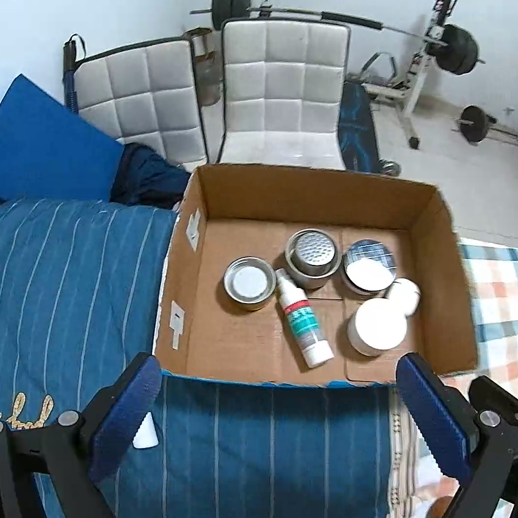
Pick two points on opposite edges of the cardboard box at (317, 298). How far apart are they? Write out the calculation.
Actual span ≈ 26.5 cm
Edge pixels: (314, 385), (323, 170)
Apparent span = √((323 - 314)² + (385 - 170)²) = 215 px
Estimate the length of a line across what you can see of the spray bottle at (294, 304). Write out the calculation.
Actual span ≈ 13.0 cm
Edge pixels: (278, 269), (322, 363)
Apparent span = √((322 - 278)² + (363 - 269)²) = 104 px
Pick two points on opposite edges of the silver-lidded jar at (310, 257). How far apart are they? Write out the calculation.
Actual span ≈ 7.0 cm
Edge pixels: (291, 277), (331, 237)
Apparent span = √((331 - 291)² + (277 - 237)²) = 57 px
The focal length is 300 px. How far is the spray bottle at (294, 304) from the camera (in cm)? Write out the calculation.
Depth = focal length × actual span / apparent span = 300 × 13.0 / 104 = 37.5 cm
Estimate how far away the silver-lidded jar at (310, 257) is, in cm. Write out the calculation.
Depth = focal length × actual span / apparent span = 300 × 7.0 / 57 = 36.8 cm
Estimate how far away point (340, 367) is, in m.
0.354
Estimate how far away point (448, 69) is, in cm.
123.3
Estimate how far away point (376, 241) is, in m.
0.397
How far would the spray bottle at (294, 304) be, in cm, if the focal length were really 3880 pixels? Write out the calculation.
Depth = focal length × actual span / apparent span = 3880 × 13.0 / 104 = 485.0 cm
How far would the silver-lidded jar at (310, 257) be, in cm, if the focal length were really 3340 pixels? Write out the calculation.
Depth = focal length × actual span / apparent span = 3340 × 7.0 / 57 = 410.2 cm
